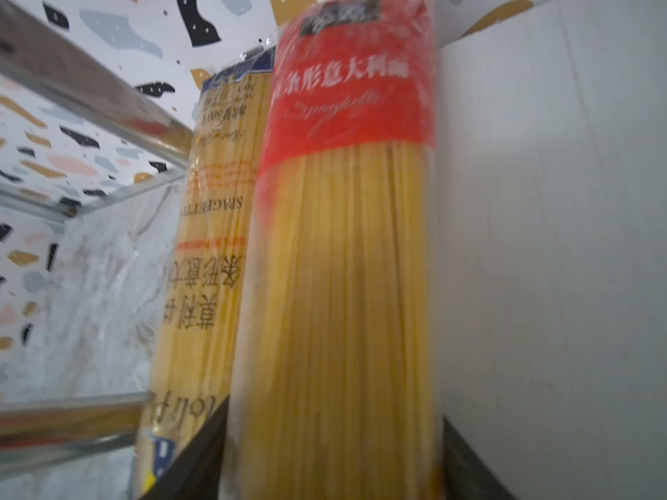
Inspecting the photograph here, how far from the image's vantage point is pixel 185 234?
0.486 ft

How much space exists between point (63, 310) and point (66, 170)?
0.688 ft

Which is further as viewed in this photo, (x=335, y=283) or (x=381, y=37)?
(x=381, y=37)

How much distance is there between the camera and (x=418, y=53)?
11.8cm

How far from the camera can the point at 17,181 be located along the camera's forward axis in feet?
1.556

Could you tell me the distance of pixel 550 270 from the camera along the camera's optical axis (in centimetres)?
9.7

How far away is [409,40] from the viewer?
0.120 metres

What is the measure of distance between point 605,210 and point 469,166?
4.5 cm

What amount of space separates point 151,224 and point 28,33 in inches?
10.72

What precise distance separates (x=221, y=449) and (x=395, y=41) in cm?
15.1

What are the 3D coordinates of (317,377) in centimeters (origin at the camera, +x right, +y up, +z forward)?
(-0.5, -3.3, 7.8)

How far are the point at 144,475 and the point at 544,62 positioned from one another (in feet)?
0.752

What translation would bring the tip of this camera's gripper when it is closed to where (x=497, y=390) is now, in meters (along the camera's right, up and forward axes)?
(0.058, 0.006, 0.001)

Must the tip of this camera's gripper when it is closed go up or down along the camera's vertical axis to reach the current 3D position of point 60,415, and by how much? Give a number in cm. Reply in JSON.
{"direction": "down", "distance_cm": 1.8}

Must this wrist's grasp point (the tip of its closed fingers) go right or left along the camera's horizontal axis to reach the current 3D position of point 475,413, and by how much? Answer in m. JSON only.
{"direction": "right", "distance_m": 0.051}

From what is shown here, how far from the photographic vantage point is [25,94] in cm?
30.4

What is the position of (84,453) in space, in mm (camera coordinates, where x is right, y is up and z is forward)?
(-116, -88, 127)

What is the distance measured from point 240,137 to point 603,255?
6.41 inches

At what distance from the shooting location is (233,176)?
0.148m

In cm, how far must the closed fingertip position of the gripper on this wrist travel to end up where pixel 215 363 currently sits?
5.3

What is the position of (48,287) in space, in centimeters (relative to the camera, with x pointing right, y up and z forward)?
(-51.2, -6.3, 48.9)

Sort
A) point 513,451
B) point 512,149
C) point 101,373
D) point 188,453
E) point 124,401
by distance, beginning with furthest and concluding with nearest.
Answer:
point 101,373
point 124,401
point 512,149
point 513,451
point 188,453

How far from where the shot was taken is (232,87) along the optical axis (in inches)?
6.79

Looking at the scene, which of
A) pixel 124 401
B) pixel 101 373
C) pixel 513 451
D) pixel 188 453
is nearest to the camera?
pixel 188 453

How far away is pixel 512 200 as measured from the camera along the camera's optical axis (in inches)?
4.26

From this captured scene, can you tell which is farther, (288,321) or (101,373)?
(101,373)
